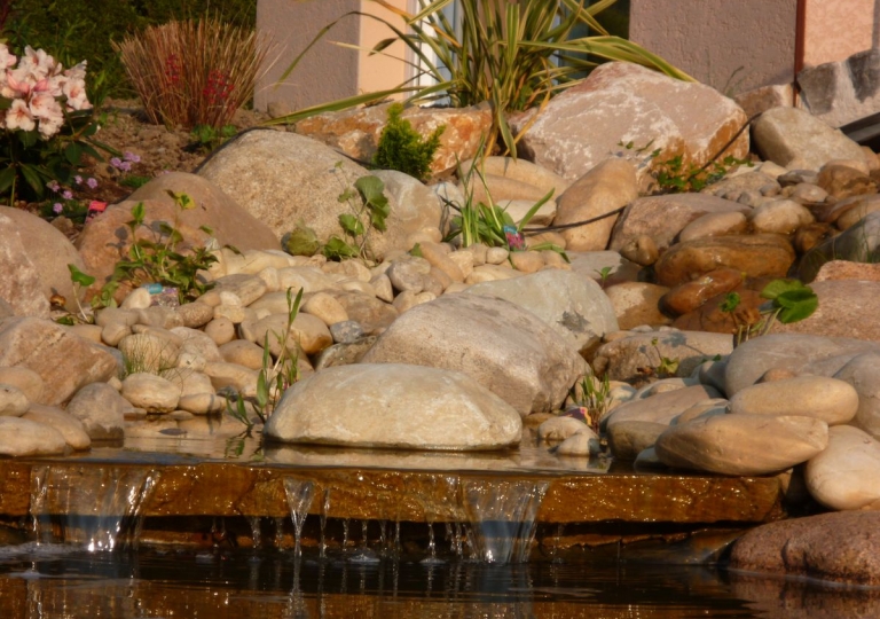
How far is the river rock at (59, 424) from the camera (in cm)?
483.6
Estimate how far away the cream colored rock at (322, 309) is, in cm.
719.1
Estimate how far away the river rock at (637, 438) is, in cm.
513.7
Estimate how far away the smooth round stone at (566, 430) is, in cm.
564.1
